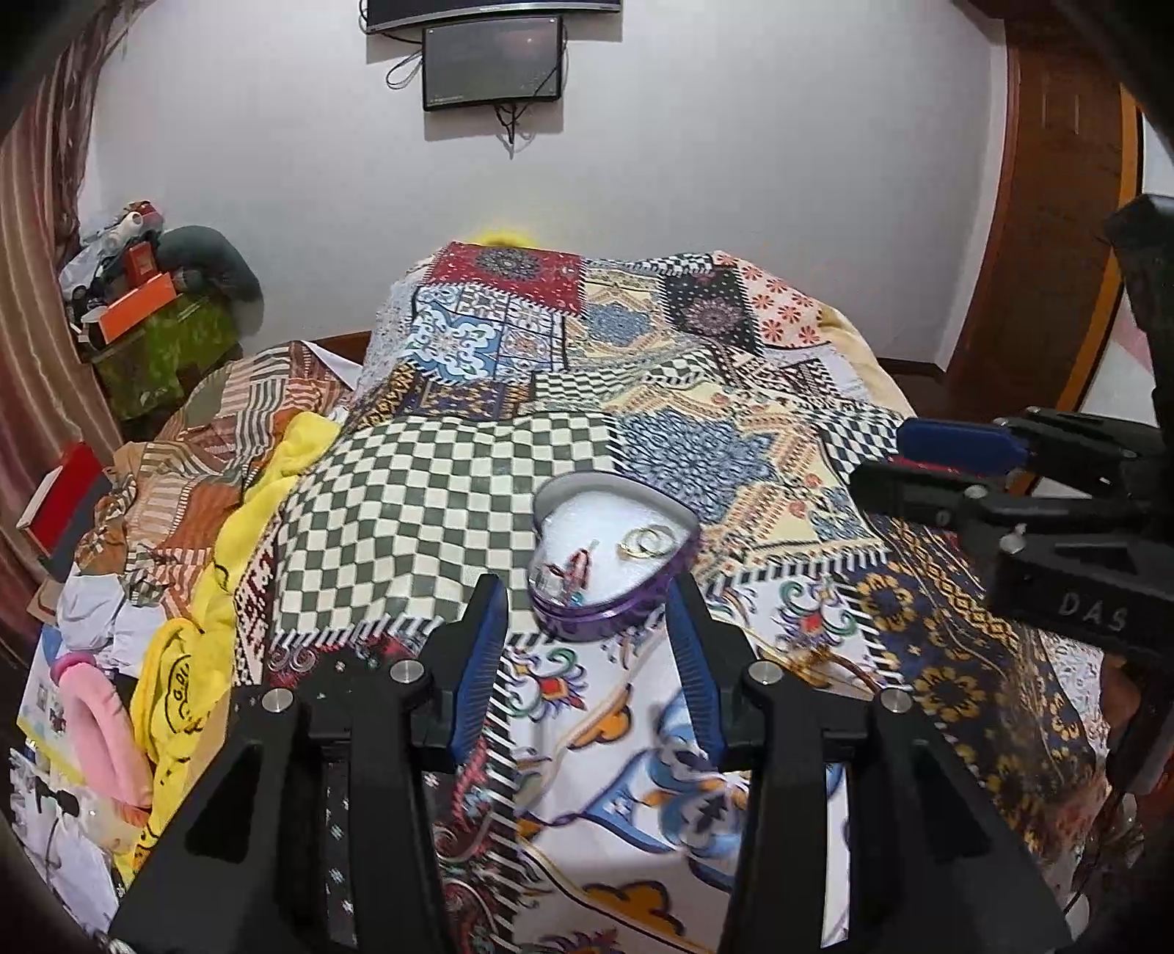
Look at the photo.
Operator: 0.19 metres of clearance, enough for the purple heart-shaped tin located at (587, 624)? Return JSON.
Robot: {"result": true}
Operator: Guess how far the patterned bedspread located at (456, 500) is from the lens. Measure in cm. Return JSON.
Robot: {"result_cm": 29.6}
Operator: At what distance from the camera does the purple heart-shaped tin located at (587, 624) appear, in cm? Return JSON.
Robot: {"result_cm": 22.3}
